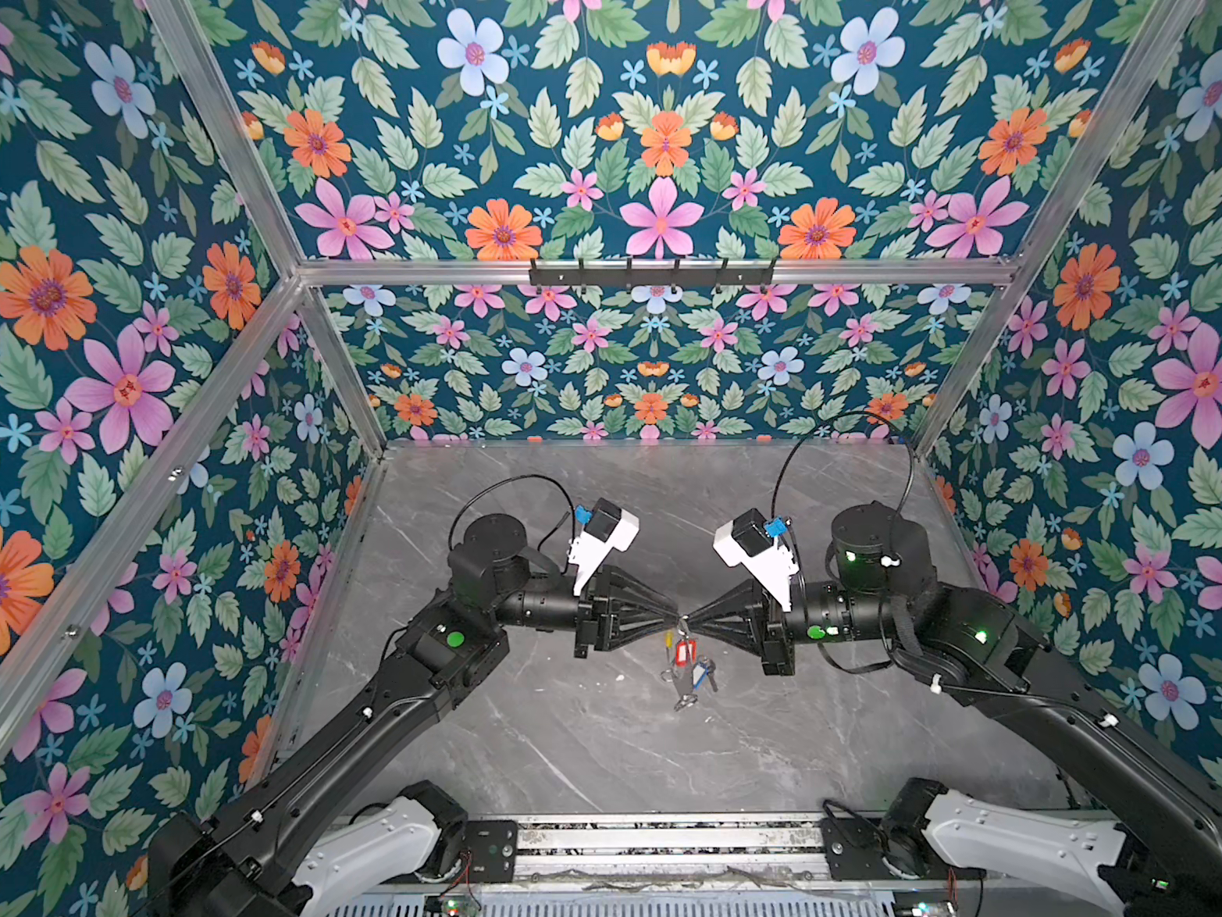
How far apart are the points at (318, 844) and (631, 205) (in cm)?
89.3
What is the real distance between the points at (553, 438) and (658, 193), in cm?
55.2
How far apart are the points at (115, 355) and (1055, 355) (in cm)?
128.0
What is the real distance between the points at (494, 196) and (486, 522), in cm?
58.1
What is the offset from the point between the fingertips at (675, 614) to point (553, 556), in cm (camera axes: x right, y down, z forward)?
-12.4, -6.2, -2.0
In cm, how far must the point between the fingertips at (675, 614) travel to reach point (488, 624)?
18.8
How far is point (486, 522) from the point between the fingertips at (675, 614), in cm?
21.3
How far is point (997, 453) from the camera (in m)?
1.040
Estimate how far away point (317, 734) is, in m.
0.455
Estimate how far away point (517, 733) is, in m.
0.860
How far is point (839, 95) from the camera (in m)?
0.766
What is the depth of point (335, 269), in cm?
95.5
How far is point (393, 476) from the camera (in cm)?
118.1
